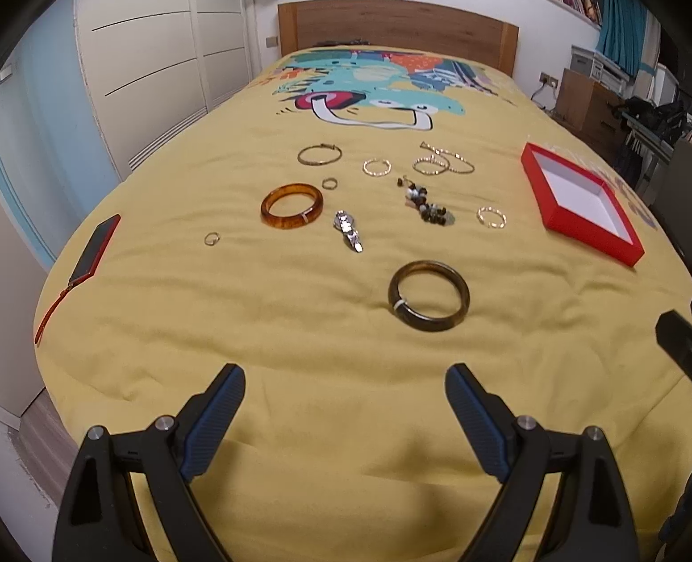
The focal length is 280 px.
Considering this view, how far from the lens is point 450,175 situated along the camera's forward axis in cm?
35.3

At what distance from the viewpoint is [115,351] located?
20.2 cm

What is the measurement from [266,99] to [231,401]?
2.817ft

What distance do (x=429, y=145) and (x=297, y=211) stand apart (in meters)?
0.264

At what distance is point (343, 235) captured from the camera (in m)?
0.288

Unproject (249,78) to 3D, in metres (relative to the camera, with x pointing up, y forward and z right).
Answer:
(1.465, 1.487, -0.690)

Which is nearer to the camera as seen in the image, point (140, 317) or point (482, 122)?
point (140, 317)

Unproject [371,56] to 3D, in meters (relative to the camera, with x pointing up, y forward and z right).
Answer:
(1.172, 1.074, 0.131)

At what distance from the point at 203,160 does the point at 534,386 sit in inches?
23.41

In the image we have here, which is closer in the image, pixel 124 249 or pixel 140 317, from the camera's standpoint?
pixel 140 317

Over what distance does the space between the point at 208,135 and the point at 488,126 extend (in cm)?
66.4

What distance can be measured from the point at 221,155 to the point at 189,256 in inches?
10.56

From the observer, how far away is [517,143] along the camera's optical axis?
0.454m

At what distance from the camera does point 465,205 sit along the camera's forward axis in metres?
0.315

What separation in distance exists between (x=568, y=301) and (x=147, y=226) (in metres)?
0.559

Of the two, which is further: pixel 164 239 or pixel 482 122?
pixel 482 122

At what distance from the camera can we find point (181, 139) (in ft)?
1.856

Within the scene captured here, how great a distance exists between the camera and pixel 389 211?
309 millimetres

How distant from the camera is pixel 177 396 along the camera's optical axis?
176 mm

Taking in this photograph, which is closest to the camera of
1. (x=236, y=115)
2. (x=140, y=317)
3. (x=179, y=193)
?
(x=140, y=317)

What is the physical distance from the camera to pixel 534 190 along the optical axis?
328 millimetres

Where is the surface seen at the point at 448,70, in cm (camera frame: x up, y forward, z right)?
(107.2, 101.3, 51.5)

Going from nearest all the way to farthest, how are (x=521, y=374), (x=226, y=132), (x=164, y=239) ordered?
(x=521, y=374) < (x=164, y=239) < (x=226, y=132)
